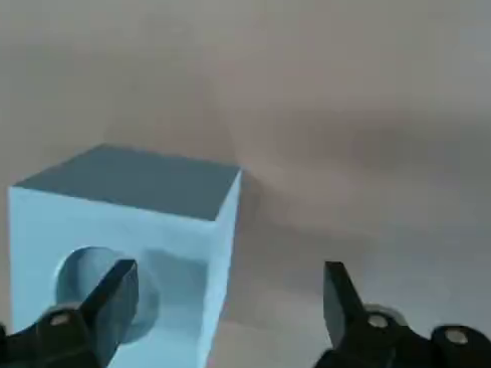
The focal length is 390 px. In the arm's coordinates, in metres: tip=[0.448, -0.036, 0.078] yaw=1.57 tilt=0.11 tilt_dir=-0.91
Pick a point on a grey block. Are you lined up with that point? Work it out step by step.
Grey block: at (121, 251)
Where the gripper would land: (254, 201)
Error right in the picture: about -0.049 m
Error up in the picture: about 0.003 m
Picture right, in the arm's axes = (cos(yaw), sin(yaw)) = (cos(1.57), sin(1.57)) = (0.001, 1.000)
Picture up, in the arm's axes = (-sin(yaw), cos(yaw)) = (-1.000, 0.001)
Move = error right * picture right + error up * picture up = -0.049 * (0.001, 1.000) + 0.003 * (-1.000, 0.001) = (-0.003, -0.049) m
New position = tip + move = (0.448, -0.036) + (-0.003, -0.049) = (0.445, -0.085) m
Length of the move = sqrt((-0.003)^2 + (-0.049)^2) = 0.049 m
Lined up (within 0.02 m)? 0.049 >= 0.02, so no
